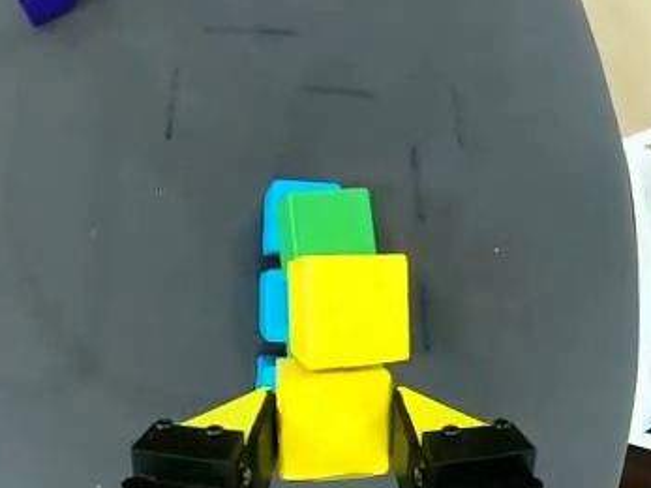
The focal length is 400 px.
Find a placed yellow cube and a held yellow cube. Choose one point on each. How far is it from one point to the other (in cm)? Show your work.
Placed yellow cube: pixel (349, 308), depth ≈ 10.4 cm
Held yellow cube: pixel (333, 449), depth ≈ 10.4 cm
Offset in the image plane ≈ 4.2 cm
Depth offset = 10.4 − 10.4 = 0.0 cm
Straight-line distance = √(offset in the image plane² + depth offset²) = √(4.2² + 0.0²) = 4.2 cm
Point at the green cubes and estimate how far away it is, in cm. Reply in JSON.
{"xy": [331, 218], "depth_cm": 13.6}
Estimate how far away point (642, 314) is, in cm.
113.2
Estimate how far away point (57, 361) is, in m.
0.150
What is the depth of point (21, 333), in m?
0.145
